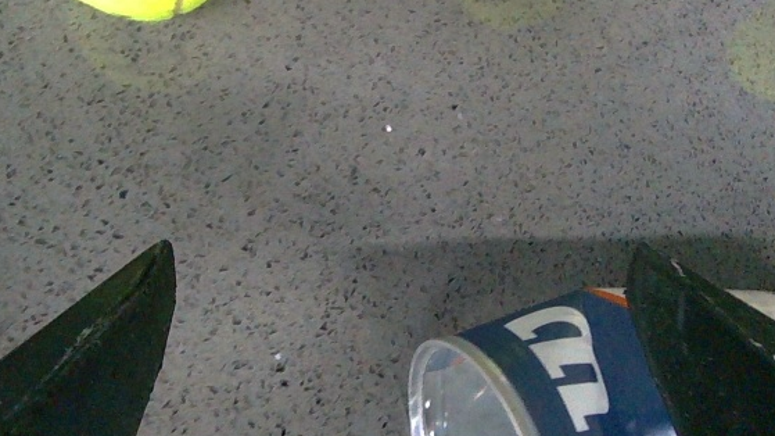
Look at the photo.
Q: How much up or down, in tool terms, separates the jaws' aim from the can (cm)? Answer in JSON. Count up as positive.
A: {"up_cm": -5.4}
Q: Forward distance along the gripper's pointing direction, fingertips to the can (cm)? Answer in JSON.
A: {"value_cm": 1.3}
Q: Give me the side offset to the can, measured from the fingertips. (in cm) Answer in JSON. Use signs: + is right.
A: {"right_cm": 4.2}
